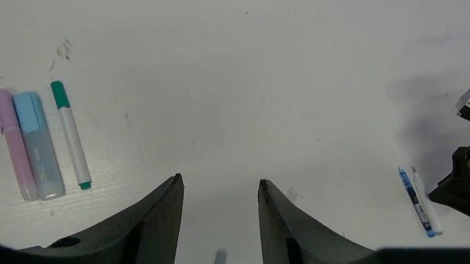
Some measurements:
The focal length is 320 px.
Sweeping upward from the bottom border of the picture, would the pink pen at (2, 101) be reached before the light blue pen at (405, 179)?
No
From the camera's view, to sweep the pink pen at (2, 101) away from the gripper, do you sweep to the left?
Yes
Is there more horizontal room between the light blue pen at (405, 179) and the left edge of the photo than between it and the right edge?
Yes
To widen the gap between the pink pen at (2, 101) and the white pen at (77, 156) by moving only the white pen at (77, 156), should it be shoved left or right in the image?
Right
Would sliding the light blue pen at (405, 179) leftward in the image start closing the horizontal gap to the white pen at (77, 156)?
Yes
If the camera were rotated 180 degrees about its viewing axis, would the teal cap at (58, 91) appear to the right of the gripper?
Yes
